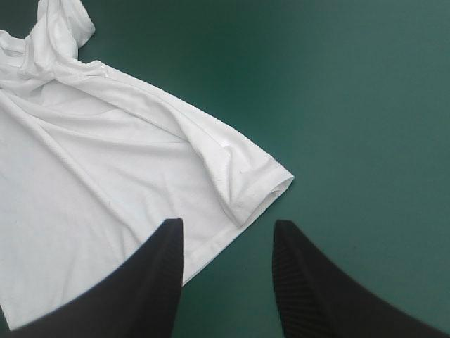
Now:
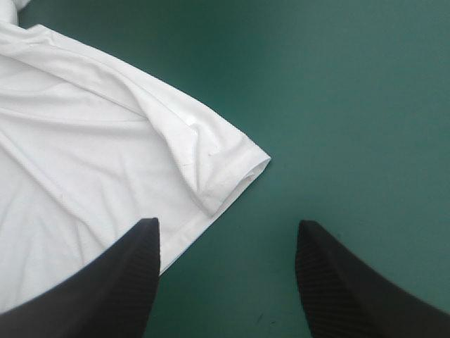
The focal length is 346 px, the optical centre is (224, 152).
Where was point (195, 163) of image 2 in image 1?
[227, 180]
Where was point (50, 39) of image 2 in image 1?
[105, 72]
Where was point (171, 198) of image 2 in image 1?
[205, 209]
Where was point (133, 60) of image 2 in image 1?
[176, 92]
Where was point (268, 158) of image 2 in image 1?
[292, 176]
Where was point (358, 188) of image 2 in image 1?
[372, 206]
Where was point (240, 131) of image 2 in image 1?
[268, 153]
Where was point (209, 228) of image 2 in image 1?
[238, 237]
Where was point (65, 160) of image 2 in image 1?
[113, 173]
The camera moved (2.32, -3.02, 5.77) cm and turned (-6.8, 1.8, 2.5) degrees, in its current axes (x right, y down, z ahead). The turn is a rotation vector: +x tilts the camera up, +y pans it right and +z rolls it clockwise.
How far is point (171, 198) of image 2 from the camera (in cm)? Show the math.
In image 1: (205, 209)
Lens distortion: small
Without the rotation = (205, 209) rotated by (6.8, -1.8, -2.5) degrees = (196, 169)
Parallax in y = 169 - 198 = -29 px
Pixels from centre = 169 - 152 = 17 px
Depth = (focal length · move down - pixels from centre · move ahead) / parallax = (346 · (-3.02) - 17 · 5.77) / (-29) = (-1044.92 - 98.09) / (-29) = -1143.01 / (-29) = 39.4 cm
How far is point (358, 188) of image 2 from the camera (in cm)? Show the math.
In image 1: (372, 206)
Lens distortion: small
Without the rotation = (372, 206) rotated by (6.8, -1.8, -2.5) degrees = (359, 158)
Parallax in y = 158 - 188 = -30 px
Pixels from centre = 158 - 152 = 6 px
Depth = (focal length · move down - pixels from centre · move ahead) / parallax = (346 · (-3.02) - 6 · 5.77) / (-30) = (-1044.92 - 34.62) / (-30) = -1079.54 / (-30) = 36.0 cm
